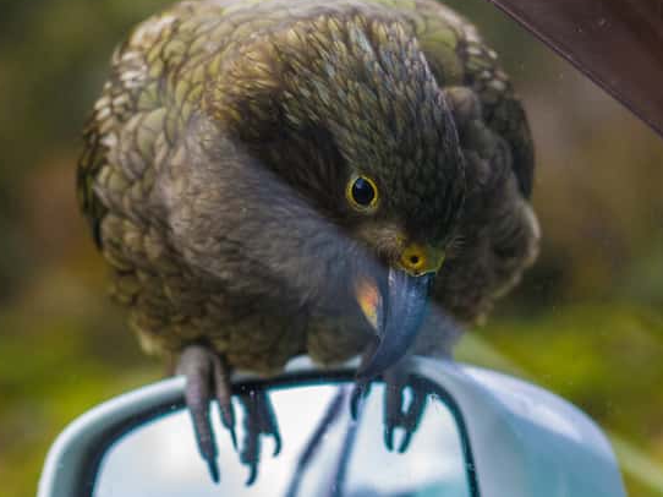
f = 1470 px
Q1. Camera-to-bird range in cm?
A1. 59.0 centimeters.

